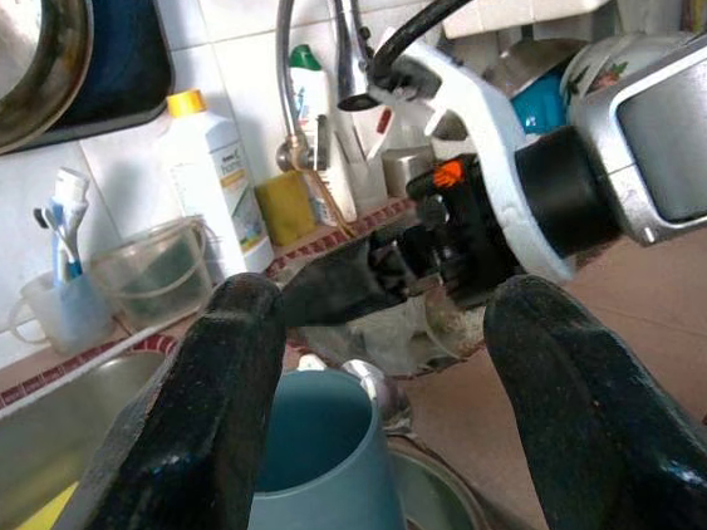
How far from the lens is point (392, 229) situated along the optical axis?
0.654ft

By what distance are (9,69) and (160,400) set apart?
0.499 metres

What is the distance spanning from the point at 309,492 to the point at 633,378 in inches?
6.25

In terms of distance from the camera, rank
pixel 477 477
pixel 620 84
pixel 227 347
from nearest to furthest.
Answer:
1. pixel 227 347
2. pixel 620 84
3. pixel 477 477

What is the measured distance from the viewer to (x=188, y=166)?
55.7cm

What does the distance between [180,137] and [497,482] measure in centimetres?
46.1

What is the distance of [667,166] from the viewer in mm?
153

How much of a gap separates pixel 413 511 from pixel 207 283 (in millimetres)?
388

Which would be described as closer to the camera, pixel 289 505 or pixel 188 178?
pixel 289 505

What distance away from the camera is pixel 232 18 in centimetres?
64.0

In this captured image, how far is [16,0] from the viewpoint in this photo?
42.1cm

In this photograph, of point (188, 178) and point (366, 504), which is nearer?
point (366, 504)

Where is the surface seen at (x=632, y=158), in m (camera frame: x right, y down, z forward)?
(0.086, -0.033, 0.157)

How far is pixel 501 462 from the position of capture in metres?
0.292

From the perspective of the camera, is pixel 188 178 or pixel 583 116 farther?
pixel 188 178

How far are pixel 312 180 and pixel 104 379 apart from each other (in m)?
0.367

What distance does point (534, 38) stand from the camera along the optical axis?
2.503 feet

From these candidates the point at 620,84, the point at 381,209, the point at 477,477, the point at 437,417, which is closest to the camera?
the point at 620,84

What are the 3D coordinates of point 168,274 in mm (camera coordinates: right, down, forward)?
(-196, 10, 528)

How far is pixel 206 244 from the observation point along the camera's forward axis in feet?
1.940

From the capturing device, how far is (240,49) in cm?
65.5

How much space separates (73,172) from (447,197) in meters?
0.435

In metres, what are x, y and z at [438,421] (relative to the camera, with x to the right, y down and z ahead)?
(0.055, 0.103, 0.331)
